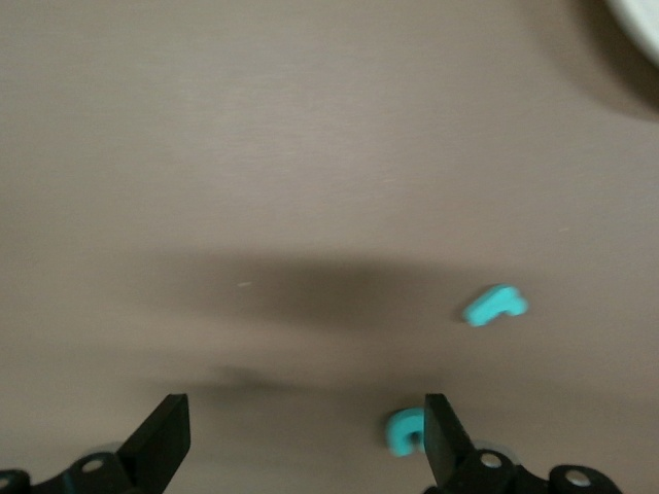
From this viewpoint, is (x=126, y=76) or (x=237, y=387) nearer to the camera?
(x=126, y=76)

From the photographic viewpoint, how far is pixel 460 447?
0.375 ft

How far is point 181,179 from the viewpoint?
0.184 meters

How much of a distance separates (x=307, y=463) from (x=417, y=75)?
200 millimetres

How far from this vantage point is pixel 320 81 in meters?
0.182

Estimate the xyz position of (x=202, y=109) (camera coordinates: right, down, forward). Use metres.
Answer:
(-0.059, -0.065, 0.181)

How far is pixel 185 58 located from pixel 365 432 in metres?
0.200

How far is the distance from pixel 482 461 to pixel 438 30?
0.574 ft

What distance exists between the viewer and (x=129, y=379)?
195mm

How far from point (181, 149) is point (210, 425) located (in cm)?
13.6

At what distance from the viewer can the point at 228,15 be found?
176mm

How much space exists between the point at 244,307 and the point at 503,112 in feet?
0.507

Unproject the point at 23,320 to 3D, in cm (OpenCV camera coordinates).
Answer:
(-14.8, 3.3, 18.9)

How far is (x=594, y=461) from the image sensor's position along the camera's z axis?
0.704 ft

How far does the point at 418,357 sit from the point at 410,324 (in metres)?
0.018

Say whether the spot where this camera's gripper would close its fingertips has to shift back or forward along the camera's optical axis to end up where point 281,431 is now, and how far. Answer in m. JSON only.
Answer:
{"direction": "forward", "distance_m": 0.039}

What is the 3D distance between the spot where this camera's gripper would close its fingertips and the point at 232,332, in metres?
0.054

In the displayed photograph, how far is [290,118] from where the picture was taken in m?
0.183

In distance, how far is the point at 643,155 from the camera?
19.4 centimetres

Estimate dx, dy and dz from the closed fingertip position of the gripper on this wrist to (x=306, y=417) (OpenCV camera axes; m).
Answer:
(-0.003, 0.022, 0.038)

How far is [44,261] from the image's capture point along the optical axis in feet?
0.610

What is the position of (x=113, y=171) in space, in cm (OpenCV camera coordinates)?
(-10.1, -3.7, 18.2)

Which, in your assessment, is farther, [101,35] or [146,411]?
[146,411]

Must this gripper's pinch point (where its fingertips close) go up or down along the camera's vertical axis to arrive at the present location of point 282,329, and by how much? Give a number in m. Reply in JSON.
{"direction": "up", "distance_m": 0.024}
